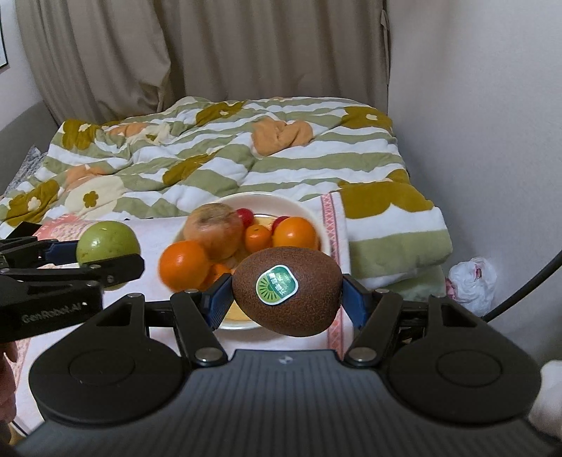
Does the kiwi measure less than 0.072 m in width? yes
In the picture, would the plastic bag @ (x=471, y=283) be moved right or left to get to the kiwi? left
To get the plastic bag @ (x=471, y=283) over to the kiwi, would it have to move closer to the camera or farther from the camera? closer
